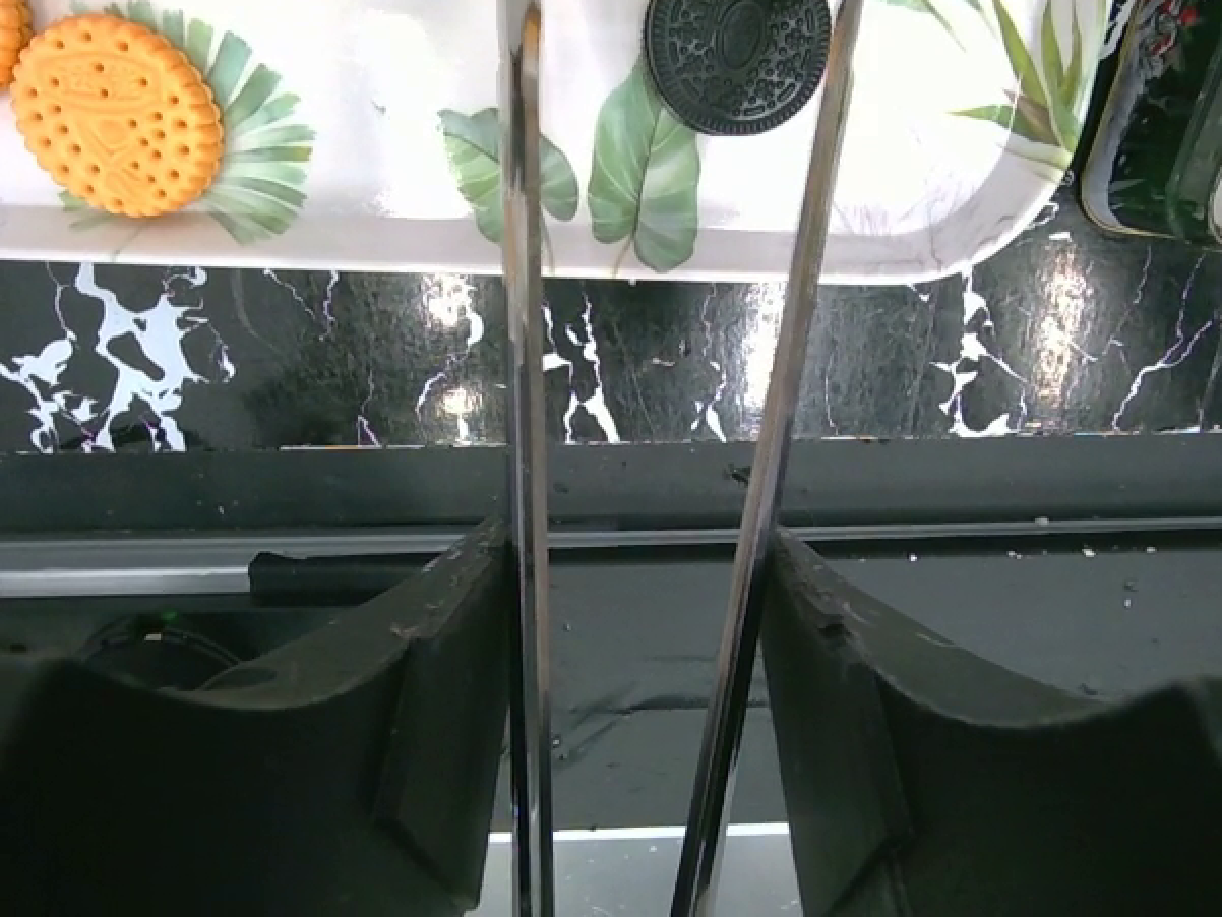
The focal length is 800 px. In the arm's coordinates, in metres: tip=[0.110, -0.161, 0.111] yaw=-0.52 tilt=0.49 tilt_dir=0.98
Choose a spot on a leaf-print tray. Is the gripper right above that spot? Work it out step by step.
Leaf-print tray: at (346, 53)
Where the gripper would land: (634, 376)
Offset right in the image: about -0.074 m
Offset up in the image: about 0.089 m
Image right, in the arm's axes = (cos(yaw), sin(yaw)) = (cos(-0.52), sin(-0.52)) = (0.868, -0.497)
Image up, in the arm's axes = (-sin(yaw), cos(yaw)) = (0.497, 0.868)
Move = offset right * image right + offset up * image up = -0.074 * (0.868, -0.497) + 0.089 * (0.497, 0.868) = (-0.020, 0.114) m
Goal = tip + move = (0.110, -0.161) + (-0.020, 0.114) = (0.090, -0.047) m
Length of the move = sqrt((-0.020)^2 + 0.114^2) = 0.116 m
Lined up (within 0.02 m)? 0.116 >= 0.02, so no
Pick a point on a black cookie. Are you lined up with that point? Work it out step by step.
Black cookie: at (735, 41)
Where the gripper would land: (634, 376)
Offset right in the image: about 0.024 m
Offset up in the image: about 0.092 m
Image right, in the arm's axes = (cos(yaw), sin(yaw)) = (cos(-0.52), sin(-0.52)) = (0.868, -0.497)
Image up, in the arm's axes = (-sin(yaw), cos(yaw)) = (0.497, 0.868)
Move = offset right * image right + offset up * image up = 0.024 * (0.868, -0.497) + 0.092 * (0.497, 0.868) = (0.067, 0.068) m
Goal = tip + move = (0.110, -0.161) + (0.067, 0.068) = (0.177, -0.093) m
Length of the move = sqrt(0.067^2 + 0.068^2) = 0.095 m
Lined up (within 0.02 m)? 0.095 >= 0.02, so no
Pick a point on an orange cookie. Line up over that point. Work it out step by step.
Orange cookie: at (118, 118)
Where the gripper would land: (634, 376)
Offset right in the image: about -0.129 m
Offset up in the image: about 0.072 m
Image right, in the arm's axes = (cos(yaw), sin(yaw)) = (cos(-0.52), sin(-0.52)) = (0.868, -0.497)
Image up, in the arm's axes = (-sin(yaw), cos(yaw)) = (0.497, 0.868)
Move = offset right * image right + offset up * image up = -0.129 * (0.868, -0.497) + 0.072 * (0.497, 0.868) = (-0.076, 0.127) m
Goal = tip + move = (0.110, -0.161) + (-0.076, 0.127) = (0.034, -0.034) m
Length of the move = sqrt((-0.076)^2 + 0.127^2) = 0.148 m
Lined up before the move (within 0.02 m)? 0.148 >= 0.02, so no
